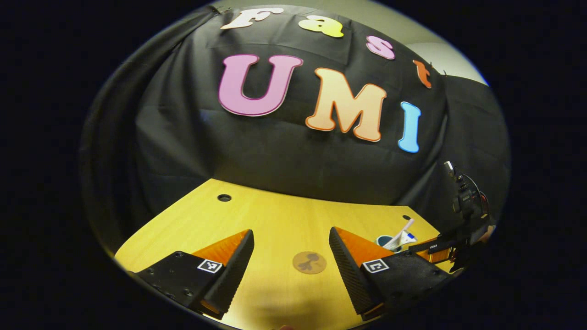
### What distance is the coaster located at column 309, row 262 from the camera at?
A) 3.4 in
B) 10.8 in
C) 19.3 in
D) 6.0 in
B

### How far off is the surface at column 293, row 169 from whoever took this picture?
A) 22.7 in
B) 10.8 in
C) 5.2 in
A

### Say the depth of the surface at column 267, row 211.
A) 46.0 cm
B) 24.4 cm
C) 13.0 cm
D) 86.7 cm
A

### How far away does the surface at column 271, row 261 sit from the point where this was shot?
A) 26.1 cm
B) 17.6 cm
A

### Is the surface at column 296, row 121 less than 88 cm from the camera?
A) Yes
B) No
A

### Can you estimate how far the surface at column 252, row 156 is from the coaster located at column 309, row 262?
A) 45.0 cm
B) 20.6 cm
A

